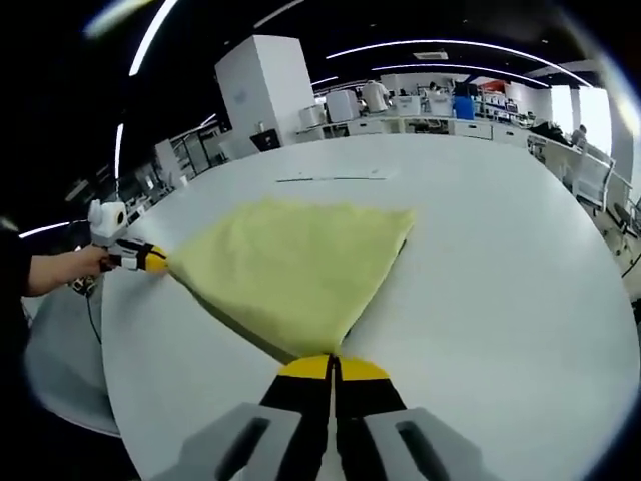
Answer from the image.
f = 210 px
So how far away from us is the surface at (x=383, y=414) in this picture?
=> Roughly 0.056 m from the viewpoint.
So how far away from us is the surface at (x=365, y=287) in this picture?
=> Roughly 0.165 m from the viewpoint.
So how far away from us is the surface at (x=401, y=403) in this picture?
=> Roughly 0.064 m from the viewpoint.
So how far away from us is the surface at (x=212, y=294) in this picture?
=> Roughly 0.209 m from the viewpoint.
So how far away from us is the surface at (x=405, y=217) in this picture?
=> Roughly 0.244 m from the viewpoint.
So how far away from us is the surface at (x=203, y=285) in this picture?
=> Roughly 0.226 m from the viewpoint.
